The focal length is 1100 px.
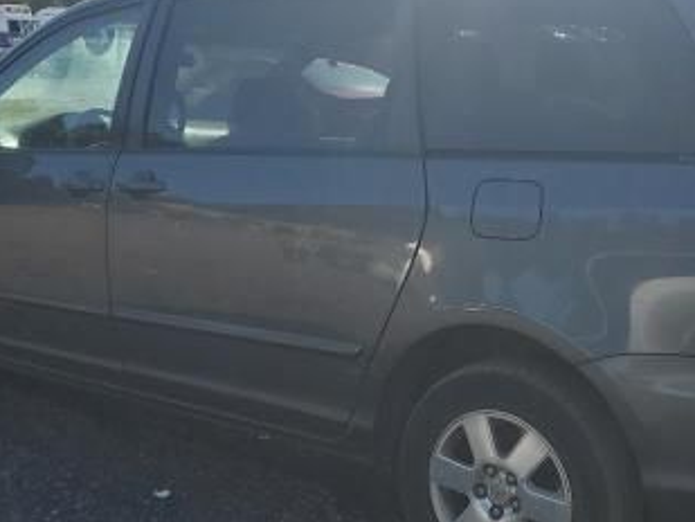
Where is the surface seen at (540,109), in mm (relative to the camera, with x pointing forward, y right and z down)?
(3004, 532, -417)

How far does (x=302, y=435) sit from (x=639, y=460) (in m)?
1.18

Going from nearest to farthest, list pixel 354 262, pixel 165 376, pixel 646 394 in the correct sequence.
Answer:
1. pixel 646 394
2. pixel 354 262
3. pixel 165 376

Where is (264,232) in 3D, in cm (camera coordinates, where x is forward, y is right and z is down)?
(347, -26, -9)

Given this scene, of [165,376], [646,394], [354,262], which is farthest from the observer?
[165,376]

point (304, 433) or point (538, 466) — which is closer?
point (538, 466)

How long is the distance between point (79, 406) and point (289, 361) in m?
1.71

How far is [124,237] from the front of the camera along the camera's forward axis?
3.88 m

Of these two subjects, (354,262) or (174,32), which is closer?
(354,262)

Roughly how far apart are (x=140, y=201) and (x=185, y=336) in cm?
49

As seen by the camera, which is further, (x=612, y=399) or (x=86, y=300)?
(x=86, y=300)

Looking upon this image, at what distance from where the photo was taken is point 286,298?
3437mm

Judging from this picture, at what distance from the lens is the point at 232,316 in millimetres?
3599

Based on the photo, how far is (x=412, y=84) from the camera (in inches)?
128

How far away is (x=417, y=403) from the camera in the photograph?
126 inches

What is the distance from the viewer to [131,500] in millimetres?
3865

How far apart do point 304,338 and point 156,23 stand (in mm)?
1344

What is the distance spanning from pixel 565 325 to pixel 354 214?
0.76 m

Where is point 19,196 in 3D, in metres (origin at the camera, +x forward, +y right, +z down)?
(4.29, -1.25, -0.24)

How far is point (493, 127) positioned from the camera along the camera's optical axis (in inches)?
121

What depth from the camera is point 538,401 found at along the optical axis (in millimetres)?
2900

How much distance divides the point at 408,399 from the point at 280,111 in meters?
1.03

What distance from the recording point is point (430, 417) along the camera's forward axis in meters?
3.14
